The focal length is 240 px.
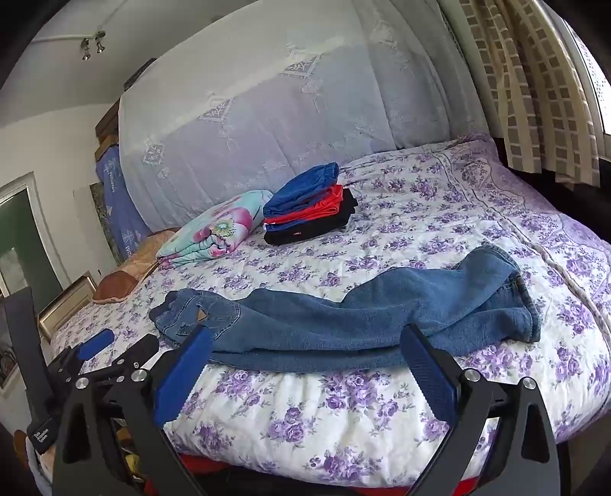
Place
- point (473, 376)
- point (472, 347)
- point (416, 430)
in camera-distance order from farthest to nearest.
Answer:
point (472, 347)
point (416, 430)
point (473, 376)

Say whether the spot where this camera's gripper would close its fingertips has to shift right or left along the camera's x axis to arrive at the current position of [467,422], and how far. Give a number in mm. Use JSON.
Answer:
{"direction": "right", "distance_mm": 46}

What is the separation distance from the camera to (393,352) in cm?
23.5

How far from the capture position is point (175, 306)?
0.42m

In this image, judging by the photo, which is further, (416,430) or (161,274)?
(161,274)

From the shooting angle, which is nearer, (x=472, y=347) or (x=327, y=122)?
(x=472, y=347)

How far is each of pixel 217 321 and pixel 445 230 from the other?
512 mm

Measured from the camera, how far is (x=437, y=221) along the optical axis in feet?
1.71

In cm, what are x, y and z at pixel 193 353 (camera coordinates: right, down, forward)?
(-5.2, 4.3, 9.3)

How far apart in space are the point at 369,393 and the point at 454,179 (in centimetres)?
73.7

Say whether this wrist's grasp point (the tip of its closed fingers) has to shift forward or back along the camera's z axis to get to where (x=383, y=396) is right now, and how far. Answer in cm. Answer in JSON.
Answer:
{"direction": "forward", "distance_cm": 7.7}

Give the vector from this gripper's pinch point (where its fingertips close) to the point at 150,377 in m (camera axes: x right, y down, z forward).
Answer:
(-0.061, 0.008, -0.063)

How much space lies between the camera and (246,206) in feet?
2.87

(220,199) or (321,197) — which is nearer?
(321,197)

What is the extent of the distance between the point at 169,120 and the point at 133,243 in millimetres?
956

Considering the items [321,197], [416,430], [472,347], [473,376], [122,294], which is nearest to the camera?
[473,376]

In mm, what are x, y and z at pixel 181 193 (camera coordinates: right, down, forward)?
(-681, -363, 1112)

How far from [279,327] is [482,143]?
0.93 m

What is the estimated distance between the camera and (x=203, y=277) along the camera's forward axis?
62.5 centimetres

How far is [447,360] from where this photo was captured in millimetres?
76

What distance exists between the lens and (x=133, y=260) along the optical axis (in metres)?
0.86

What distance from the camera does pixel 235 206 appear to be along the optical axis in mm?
884

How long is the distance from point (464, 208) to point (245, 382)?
65.5cm

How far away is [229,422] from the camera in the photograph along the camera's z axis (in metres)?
0.21

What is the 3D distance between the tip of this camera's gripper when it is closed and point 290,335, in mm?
164

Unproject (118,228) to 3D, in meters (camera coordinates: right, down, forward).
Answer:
(-1.465, -0.249, 1.378)

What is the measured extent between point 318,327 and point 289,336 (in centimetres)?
4.0
